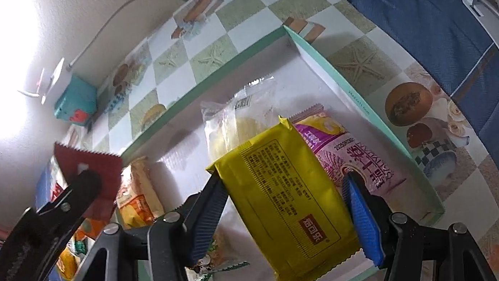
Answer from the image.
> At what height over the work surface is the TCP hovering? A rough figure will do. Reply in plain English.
To bring its tips level with the work surface, the hand must descend 66mm.
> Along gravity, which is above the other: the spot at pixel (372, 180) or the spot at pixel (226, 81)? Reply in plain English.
Of the spot at pixel (372, 180) and the spot at pixel (226, 81), the spot at pixel (372, 180) is higher.
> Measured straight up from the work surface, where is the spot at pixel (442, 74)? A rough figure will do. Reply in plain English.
The spot at pixel (442, 74) is 0mm above the work surface.
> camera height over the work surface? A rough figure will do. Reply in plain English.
The camera is 195mm above the work surface.
